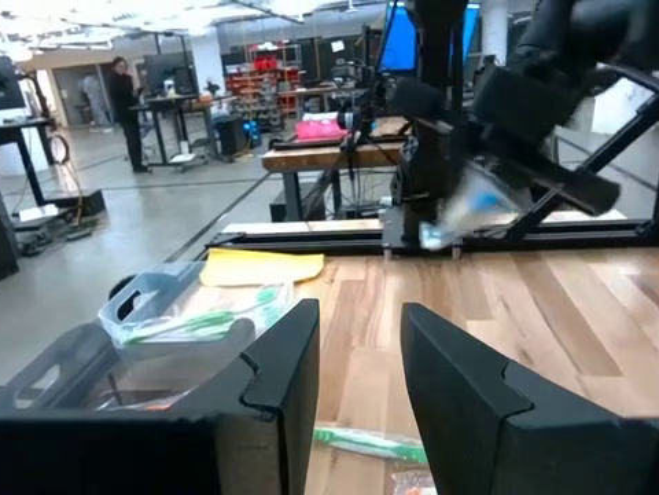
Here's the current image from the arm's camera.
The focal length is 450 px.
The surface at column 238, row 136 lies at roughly 612 cm from the camera.
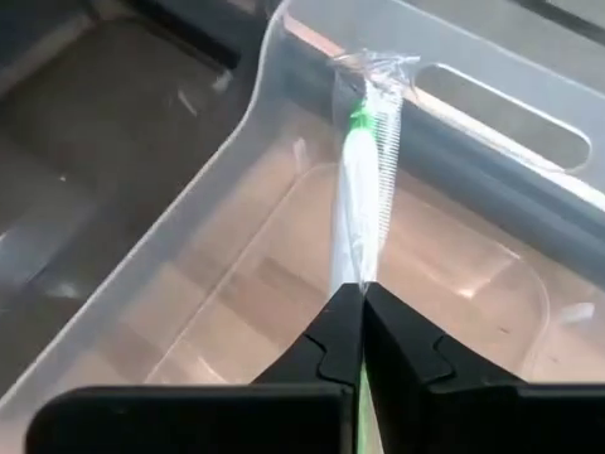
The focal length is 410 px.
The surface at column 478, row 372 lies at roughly 6 cm from the camera.
